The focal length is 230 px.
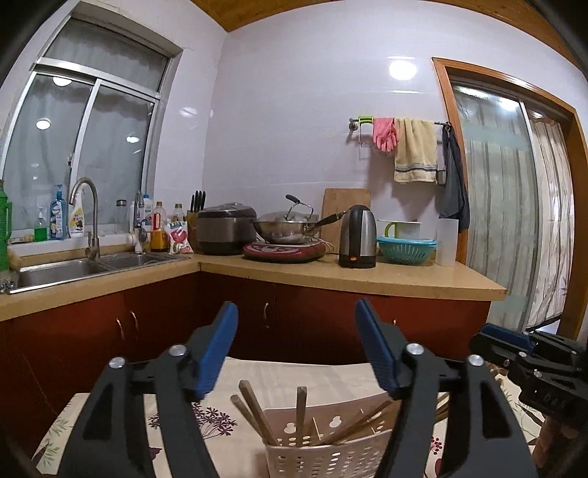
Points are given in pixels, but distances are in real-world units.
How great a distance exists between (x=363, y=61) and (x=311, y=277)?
4.641 ft

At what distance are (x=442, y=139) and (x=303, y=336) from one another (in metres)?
1.193

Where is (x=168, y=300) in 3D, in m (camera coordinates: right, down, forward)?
(-0.475, 0.196, 0.727)

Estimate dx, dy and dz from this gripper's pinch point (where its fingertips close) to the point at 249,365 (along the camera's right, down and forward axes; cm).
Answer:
(-12.0, 27.4, 39.4)

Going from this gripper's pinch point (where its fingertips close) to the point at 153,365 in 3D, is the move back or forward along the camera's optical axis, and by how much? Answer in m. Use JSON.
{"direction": "back", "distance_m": 0.062}

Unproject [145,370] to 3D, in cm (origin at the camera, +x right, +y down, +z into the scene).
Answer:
(-6.2, 5.1, 6.7)

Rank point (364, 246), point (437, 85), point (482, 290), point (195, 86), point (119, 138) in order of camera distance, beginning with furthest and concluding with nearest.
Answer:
point (195, 86) > point (119, 138) > point (437, 85) > point (364, 246) > point (482, 290)

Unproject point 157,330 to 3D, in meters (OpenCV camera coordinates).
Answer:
(-0.498, 0.299, 0.660)

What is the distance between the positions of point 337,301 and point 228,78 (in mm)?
1886

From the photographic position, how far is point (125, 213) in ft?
3.422

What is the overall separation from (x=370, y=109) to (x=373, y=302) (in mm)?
1089

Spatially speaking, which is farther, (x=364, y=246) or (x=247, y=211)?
(x=247, y=211)

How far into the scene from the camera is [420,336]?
23.38 inches

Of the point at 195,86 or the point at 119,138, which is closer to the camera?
the point at 119,138

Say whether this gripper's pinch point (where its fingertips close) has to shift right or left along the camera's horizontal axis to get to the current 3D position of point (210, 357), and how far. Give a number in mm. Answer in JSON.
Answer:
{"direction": "left", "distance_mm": 35}

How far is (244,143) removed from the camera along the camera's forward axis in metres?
1.407

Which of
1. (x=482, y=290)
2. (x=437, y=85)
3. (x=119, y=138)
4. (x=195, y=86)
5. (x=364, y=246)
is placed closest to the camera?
(x=482, y=290)

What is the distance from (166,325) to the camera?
70.6 cm

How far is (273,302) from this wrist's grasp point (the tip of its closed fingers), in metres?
0.660

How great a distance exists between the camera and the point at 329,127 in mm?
1189

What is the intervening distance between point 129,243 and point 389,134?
4.845 ft

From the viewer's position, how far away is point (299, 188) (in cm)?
129.1

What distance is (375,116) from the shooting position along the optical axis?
1082 mm

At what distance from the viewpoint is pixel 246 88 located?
1.372 metres

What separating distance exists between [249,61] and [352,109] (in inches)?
40.48

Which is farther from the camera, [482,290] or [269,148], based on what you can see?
[269,148]

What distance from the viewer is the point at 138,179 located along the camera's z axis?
1200 mm
